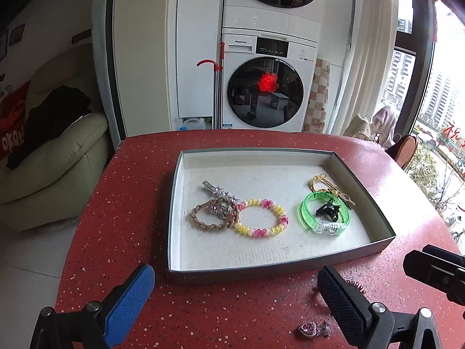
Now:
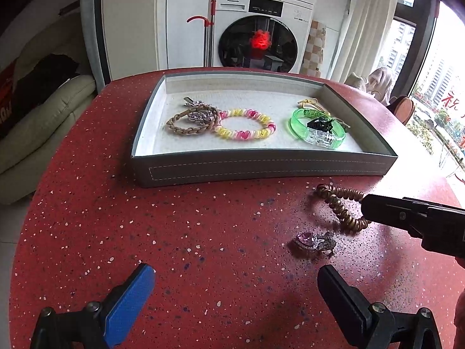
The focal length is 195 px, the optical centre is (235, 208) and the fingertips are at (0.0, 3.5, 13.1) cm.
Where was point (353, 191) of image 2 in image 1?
[352, 281]
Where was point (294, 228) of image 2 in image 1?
[299, 318]
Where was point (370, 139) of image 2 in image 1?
[372, 216]
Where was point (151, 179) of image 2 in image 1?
[184, 282]
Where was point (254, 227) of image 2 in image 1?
[269, 321]
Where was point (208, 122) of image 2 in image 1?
[228, 218]
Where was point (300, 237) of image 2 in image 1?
[303, 328]
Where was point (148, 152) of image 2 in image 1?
[178, 255]
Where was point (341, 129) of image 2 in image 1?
[347, 212]
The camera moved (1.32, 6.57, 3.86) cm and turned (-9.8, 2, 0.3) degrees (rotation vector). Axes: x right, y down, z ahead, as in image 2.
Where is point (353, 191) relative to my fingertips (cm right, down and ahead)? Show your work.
Match in image 1: (352, 281)
Lens distortion: too large to triangulate
Depth ~ 15.6 cm
Right of the camera ~ 10.9 cm
Down from the camera ~ -1.6 cm
From the fingertips = (right, down, depth) - fingertips = (10.9, -1.6, 15.6) - (0.0, 3.5, 13.1) = (10.9, -5.1, 2.5) cm
Between the fingers? no
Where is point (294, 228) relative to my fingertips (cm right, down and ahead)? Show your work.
Match in image 1: (299, 318)
Lens distortion: too large to triangulate
Depth ~ 14.9 cm
Right of the camera ~ 4.7 cm
Down from the camera ~ 1.6 cm
From the fingertips = (right, down, depth) - fingertips = (4.7, 1.6, 14.9) - (0.0, 3.5, 13.1) = (4.7, -1.9, 1.8) cm
Between the fingers? no
